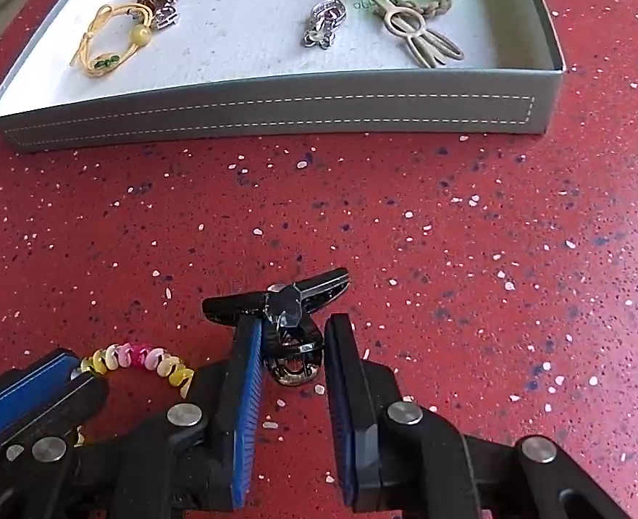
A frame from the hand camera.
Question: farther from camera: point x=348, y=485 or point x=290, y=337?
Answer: Point x=290, y=337.

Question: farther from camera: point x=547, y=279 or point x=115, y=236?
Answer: Point x=115, y=236.

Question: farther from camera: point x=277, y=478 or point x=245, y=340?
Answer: Point x=277, y=478.

